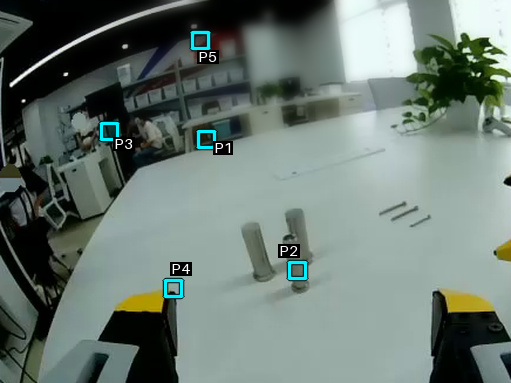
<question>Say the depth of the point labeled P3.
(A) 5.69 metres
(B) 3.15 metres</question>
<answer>B</answer>
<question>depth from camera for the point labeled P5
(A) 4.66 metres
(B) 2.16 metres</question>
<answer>A</answer>
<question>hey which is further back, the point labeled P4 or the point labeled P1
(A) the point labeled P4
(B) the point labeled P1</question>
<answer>B</answer>
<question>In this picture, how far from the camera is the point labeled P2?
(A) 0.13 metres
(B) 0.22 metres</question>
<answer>B</answer>
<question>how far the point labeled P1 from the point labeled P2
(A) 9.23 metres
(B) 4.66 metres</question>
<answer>B</answer>
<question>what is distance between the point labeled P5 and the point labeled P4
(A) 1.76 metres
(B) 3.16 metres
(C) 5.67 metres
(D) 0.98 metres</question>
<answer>C</answer>
